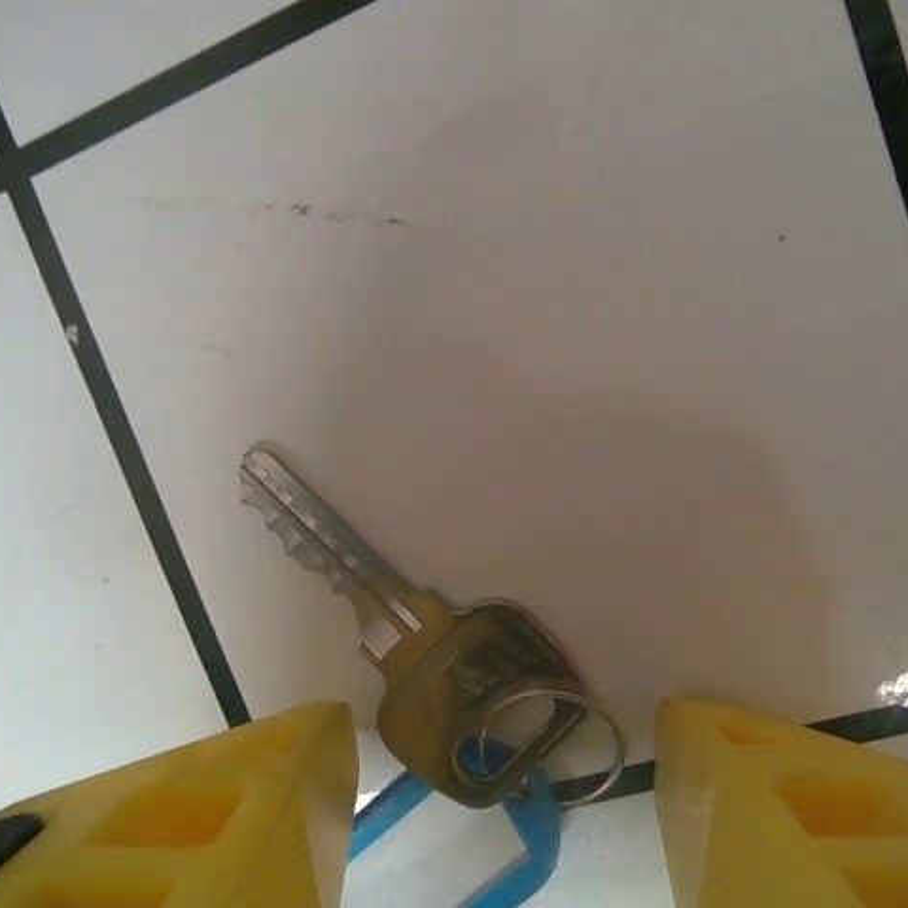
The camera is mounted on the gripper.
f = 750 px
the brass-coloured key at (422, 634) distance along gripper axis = 0.7 centimetres
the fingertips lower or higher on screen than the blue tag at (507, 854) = higher
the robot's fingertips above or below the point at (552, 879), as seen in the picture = above
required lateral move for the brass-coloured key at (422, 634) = left
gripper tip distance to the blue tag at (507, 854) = 1.8 centimetres
